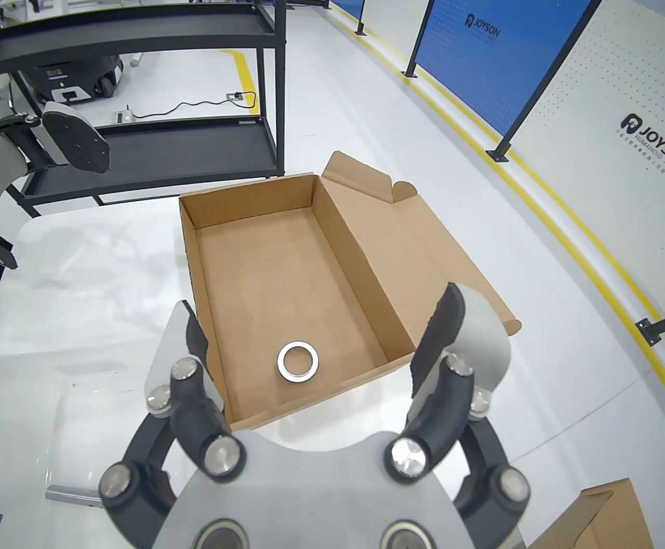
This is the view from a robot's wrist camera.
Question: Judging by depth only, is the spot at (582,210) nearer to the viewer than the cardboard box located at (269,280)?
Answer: Nope.

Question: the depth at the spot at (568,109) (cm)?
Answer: 116.4

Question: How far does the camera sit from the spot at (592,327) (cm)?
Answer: 102.3

